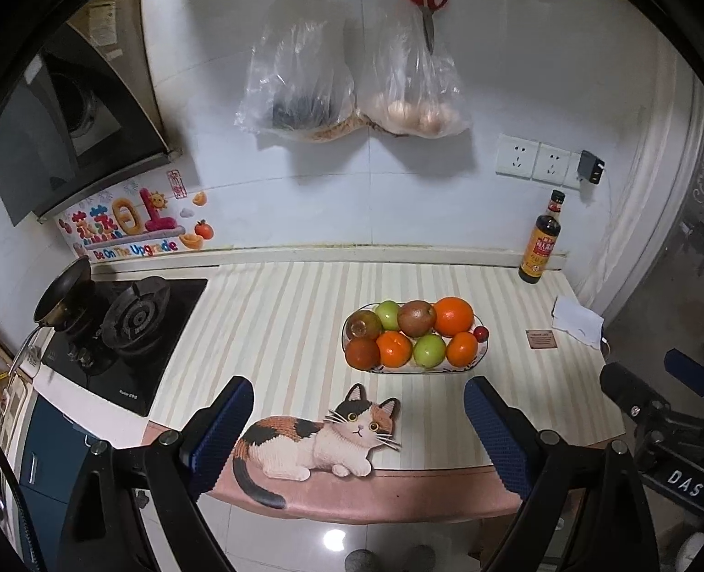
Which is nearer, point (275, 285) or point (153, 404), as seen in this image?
point (153, 404)

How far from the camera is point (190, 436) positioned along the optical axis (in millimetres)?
69

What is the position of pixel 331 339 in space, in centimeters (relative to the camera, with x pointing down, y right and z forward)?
(10.4, -4.1, 53.9)

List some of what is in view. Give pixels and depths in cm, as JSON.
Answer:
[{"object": "cat-shaped mat", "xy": [318, 439], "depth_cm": 40.1}, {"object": "oval white plate", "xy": [475, 361], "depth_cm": 45.3}, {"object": "gas stove", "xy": [126, 327], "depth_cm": 55.9}]

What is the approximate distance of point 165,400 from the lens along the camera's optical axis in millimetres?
446

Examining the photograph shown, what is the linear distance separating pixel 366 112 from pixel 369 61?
0.302 ft

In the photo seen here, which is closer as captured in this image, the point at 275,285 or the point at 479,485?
the point at 479,485

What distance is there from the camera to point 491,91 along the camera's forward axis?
377mm

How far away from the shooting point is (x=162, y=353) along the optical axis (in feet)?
1.722

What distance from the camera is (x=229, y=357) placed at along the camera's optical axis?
0.521m

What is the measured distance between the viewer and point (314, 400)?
0.452 metres

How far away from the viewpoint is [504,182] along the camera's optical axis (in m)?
0.509

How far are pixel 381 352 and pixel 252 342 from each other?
0.268 metres

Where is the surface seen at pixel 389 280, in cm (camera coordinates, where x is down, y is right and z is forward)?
(-1.3, 8.7, 64.4)

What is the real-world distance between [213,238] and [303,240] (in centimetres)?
25.7

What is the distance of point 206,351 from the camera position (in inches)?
20.88

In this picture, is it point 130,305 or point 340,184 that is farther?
point 130,305

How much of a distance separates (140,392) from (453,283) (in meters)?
0.755
